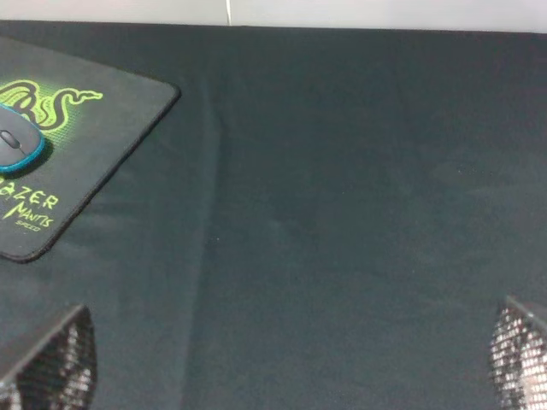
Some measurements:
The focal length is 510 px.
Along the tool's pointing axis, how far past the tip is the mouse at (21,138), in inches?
14.5 in
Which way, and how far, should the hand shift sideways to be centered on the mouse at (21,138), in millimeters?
233 mm left
